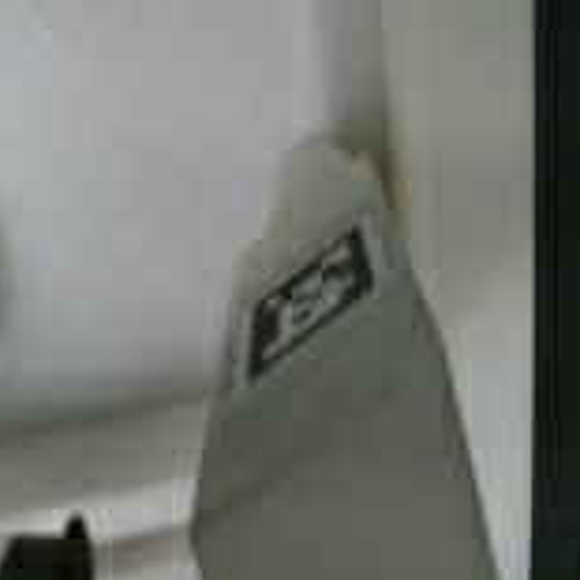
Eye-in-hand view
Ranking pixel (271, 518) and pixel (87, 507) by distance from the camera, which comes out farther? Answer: Pixel (87, 507)
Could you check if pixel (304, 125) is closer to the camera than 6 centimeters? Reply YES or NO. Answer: NO
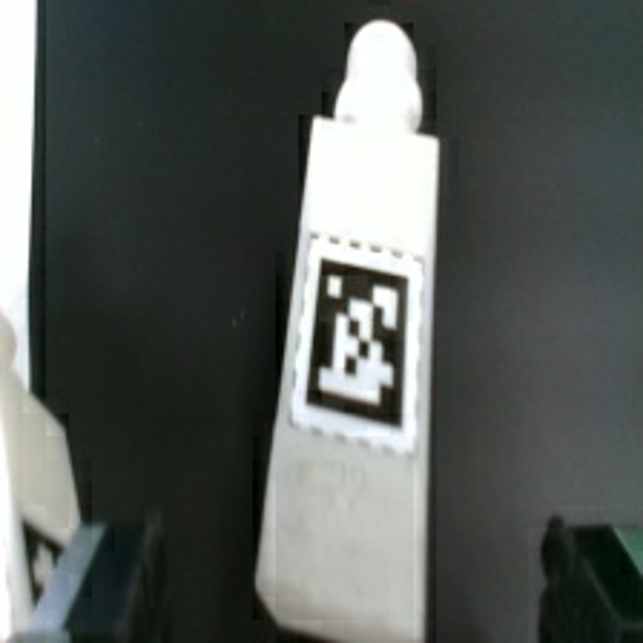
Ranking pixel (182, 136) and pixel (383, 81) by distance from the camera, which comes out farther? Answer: Pixel (182, 136)
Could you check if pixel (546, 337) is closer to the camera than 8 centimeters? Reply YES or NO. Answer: NO
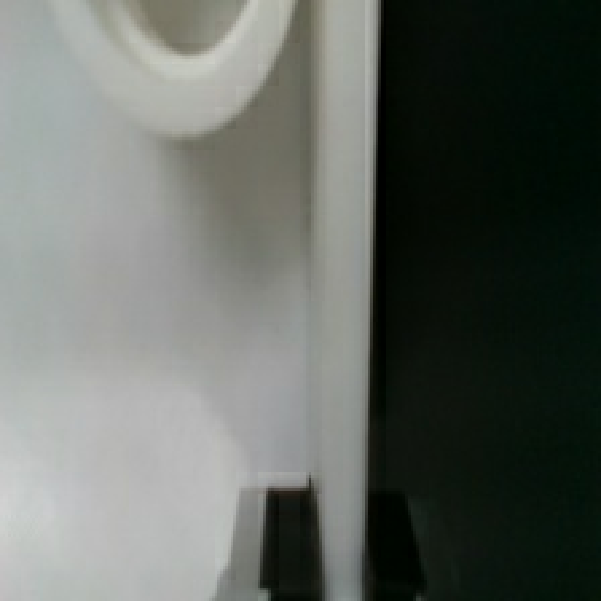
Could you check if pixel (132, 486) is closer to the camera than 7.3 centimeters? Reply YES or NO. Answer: NO
